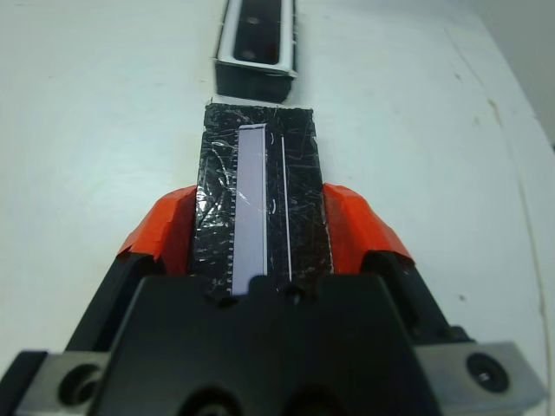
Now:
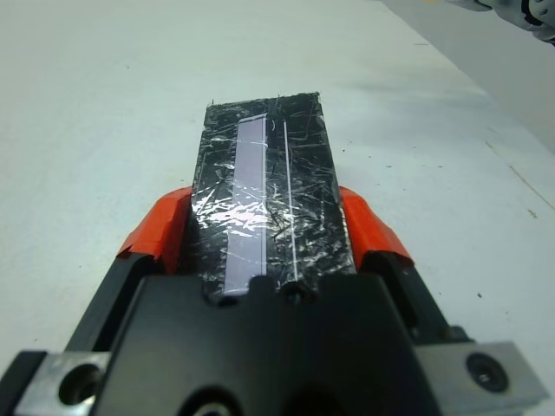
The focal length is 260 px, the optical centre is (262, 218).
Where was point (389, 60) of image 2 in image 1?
out of view
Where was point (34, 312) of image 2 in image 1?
[119, 94]
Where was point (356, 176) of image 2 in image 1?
[338, 37]
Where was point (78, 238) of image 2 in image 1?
[137, 58]
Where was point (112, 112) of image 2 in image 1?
out of view
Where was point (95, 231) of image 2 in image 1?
[148, 55]
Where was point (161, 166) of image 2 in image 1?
[188, 18]
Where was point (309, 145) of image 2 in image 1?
moved
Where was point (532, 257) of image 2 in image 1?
[446, 98]
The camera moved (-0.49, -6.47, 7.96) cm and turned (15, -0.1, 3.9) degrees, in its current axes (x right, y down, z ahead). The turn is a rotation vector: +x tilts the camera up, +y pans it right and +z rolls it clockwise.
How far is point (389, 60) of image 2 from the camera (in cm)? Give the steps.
Match in image 1: out of view, so can't triangulate
Depth by eye ~ 29.2 cm
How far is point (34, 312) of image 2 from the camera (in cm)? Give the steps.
Match in image 1: (119, 94)
Lens distortion: small
With the camera's turn undone = (119, 94) rotated by (-15, 0.1, -3.9) degrees = (125, 179)
Parallax in y = 179 - 312 = -133 px
Pixels from centre = 179 - 218 = -39 px
Depth = (focal length * move down - pixels from centre * move ahead) / parallax = (260 * (-6.47) - (-39) * 7.96) / (-133) = (-1682.2 - (-310.44)) / (-133) = -1371.76 / (-133) = 10.3 cm
